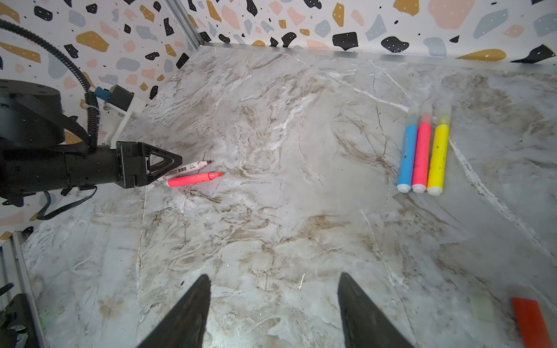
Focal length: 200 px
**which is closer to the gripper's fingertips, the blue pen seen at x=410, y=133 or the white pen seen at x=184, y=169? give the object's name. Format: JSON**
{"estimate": "blue pen"}

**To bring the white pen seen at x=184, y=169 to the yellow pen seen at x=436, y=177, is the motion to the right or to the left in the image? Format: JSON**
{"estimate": "right"}

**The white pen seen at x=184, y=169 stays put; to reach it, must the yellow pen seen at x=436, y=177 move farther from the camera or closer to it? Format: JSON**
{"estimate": "farther"}

